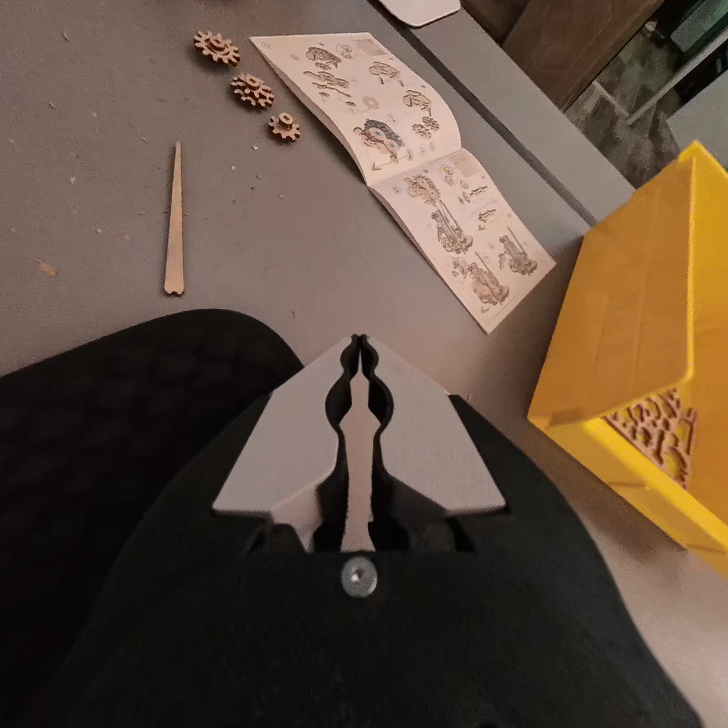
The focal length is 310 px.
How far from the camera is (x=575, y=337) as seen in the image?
23.7 cm

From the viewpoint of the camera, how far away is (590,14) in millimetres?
1691

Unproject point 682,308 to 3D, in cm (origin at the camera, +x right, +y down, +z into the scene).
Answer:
(17.1, -3.0, 16.4)

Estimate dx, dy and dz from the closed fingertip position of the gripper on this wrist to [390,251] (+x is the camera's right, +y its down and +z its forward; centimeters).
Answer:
(2.2, -7.3, 8.0)

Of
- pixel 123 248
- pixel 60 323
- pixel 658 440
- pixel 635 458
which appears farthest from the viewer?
pixel 658 440

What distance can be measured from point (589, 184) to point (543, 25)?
7.883 ft

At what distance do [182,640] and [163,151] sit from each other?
0.243 metres

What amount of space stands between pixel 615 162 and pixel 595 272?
3.080m

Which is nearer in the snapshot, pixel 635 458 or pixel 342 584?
pixel 342 584

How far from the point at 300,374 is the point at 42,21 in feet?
0.920

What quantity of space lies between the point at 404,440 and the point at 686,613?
32.4 cm

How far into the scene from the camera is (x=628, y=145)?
8.447 feet

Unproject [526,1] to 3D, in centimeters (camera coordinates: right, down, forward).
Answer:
(111.3, -248.4, 209.2)

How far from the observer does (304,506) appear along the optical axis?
0.067 metres

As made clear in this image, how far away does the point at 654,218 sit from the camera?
0.798 feet

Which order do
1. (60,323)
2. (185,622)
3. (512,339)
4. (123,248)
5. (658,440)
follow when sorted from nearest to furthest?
1. (185,622)
2. (60,323)
3. (123,248)
4. (512,339)
5. (658,440)

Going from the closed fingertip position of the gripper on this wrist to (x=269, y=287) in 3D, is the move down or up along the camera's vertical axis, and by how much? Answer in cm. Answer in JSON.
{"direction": "up", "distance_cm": 3.4}

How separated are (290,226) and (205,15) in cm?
19.0

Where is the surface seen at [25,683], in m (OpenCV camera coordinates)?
(-0.105, 0.099, 0.095)

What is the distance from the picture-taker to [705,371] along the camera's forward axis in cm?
33.1

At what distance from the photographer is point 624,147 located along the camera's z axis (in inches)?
99.28

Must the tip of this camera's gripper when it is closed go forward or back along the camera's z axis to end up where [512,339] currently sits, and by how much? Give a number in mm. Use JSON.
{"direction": "forward", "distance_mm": 101}

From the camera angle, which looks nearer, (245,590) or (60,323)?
(245,590)

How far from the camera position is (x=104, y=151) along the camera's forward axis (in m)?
0.174

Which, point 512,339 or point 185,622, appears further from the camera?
point 512,339

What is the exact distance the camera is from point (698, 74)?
129.76 inches

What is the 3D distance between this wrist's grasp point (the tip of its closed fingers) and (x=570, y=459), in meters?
0.201
